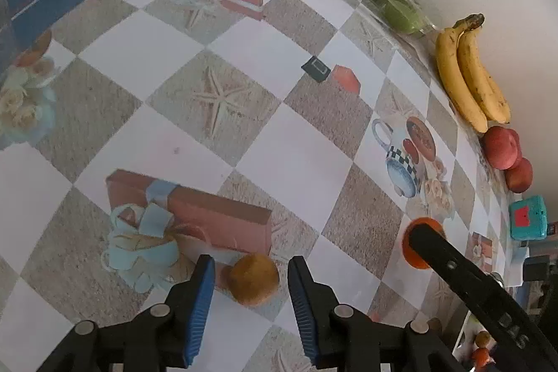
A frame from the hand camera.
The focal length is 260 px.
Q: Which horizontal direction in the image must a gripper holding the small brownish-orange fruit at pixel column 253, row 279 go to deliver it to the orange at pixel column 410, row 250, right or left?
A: right
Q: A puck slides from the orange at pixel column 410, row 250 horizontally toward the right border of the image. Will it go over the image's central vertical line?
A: no
